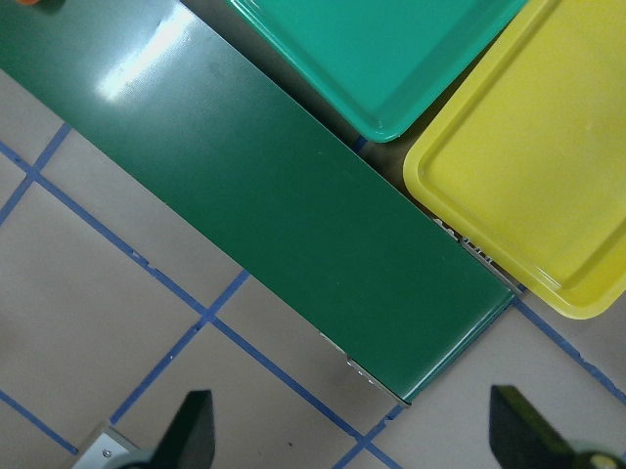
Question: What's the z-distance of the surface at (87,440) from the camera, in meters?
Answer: It's roughly 0.553 m from the lens.

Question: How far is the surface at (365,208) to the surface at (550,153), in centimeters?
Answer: 21.1 cm or so.

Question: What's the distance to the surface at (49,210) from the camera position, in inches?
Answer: It's 19.8 in away.

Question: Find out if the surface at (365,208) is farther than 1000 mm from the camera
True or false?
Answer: false

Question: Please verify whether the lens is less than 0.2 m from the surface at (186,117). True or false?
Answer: false

